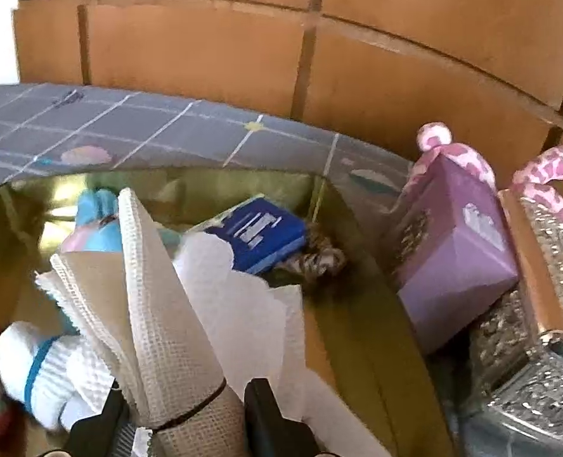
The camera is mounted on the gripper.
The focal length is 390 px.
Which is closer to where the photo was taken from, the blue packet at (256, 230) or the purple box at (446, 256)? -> The purple box is in front.
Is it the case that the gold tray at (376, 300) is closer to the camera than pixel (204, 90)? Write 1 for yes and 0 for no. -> 1
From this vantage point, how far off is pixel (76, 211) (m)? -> I'd say 0.298 m.
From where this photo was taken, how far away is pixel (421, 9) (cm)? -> Pixel (421, 9) sits about 44.1 cm away.
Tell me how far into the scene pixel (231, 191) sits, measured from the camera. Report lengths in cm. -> Maybe 32.4 cm.
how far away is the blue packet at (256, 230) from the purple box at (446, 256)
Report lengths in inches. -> I get 5.2 in.
